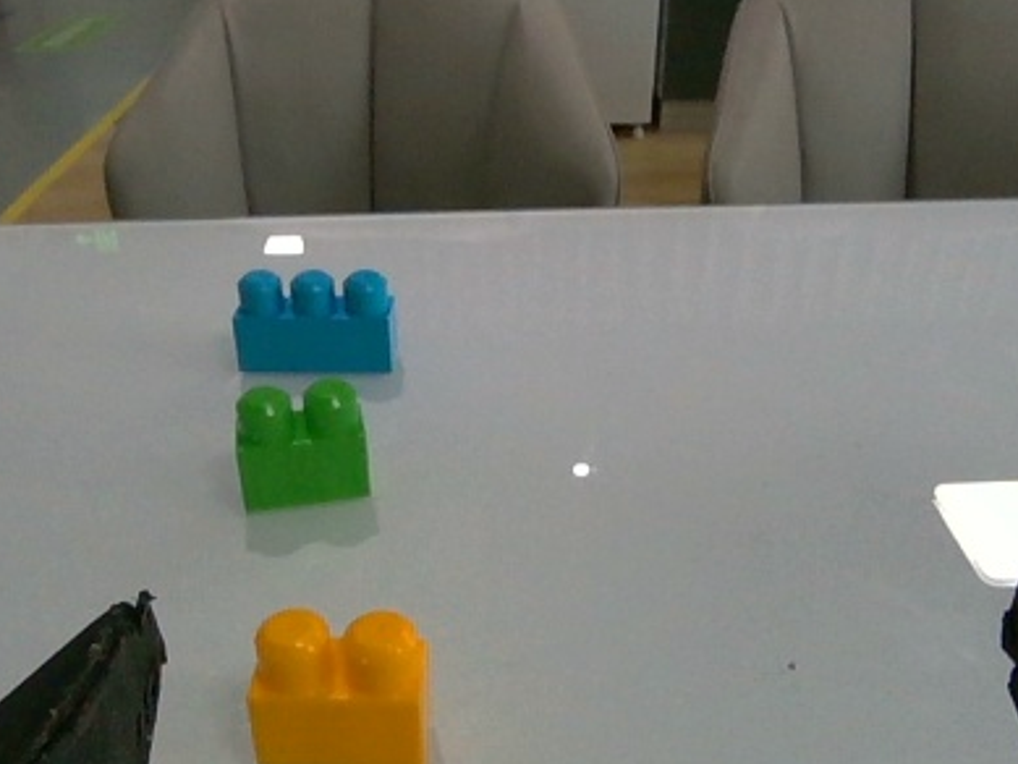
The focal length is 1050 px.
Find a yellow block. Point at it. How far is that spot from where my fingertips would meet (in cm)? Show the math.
Where the fingertips would meet: pixel (552, 586), depth ≈ 10.2 cm
Yellow block: pixel (344, 694), depth ≈ 36.8 cm
Forward = object depth - fingertip depth = 36.8 - 10.2 = 26.6 cm
Right of the fingertips ≈ -5.0 cm
Down from the fingertips ≈ 9.4 cm
Straight-line distance = √(forward² + right² + down²) = √(26.6² + (-5.0)² + 9.4²) = 28.7 cm
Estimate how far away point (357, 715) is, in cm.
37.1
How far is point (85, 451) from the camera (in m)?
0.583
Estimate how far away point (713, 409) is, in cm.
60.9
